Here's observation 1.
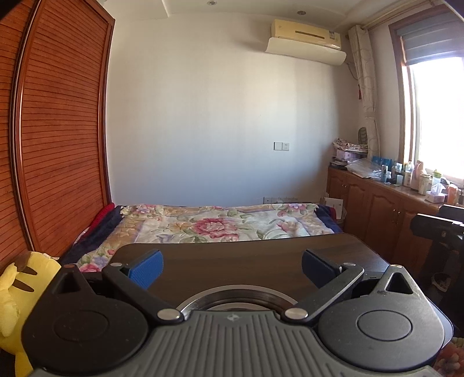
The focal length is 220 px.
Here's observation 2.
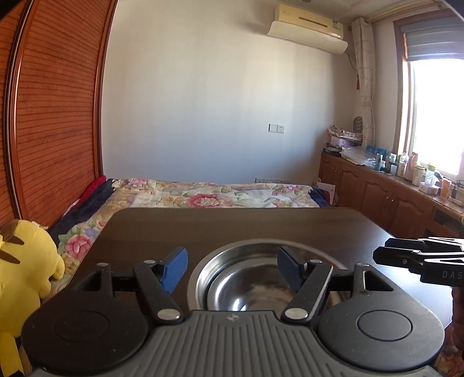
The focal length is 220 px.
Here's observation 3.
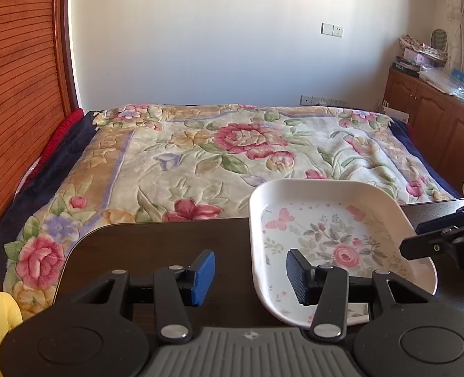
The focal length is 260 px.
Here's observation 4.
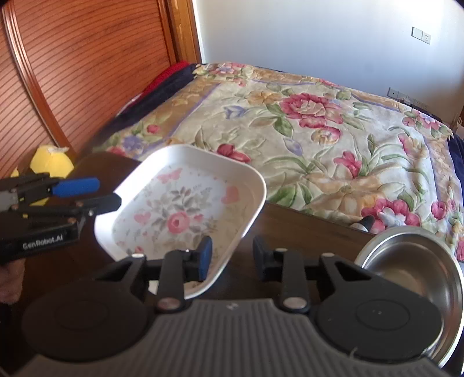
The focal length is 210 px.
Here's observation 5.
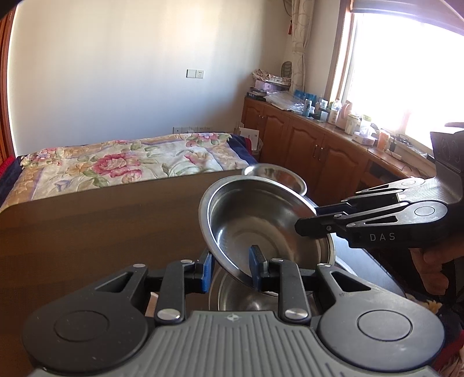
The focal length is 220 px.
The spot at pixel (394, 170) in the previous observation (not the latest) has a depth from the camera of 0.6 m.
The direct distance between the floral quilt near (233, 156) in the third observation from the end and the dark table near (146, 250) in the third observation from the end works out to 0.7 m.
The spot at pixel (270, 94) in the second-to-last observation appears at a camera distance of 0.9 m.
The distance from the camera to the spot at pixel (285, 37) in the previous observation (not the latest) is 1.4 m.
